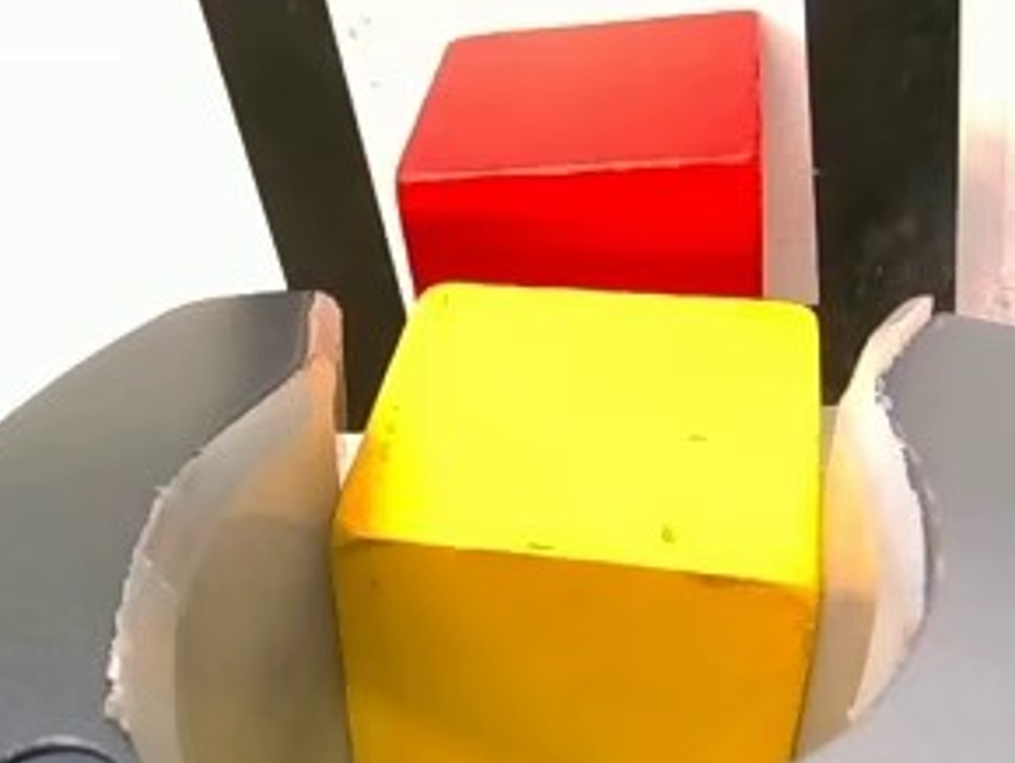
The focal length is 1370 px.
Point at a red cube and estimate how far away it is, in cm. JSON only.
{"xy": [579, 155], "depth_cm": 14.8}
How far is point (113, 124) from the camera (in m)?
0.21
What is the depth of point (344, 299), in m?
0.22
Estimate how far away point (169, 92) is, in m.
0.20
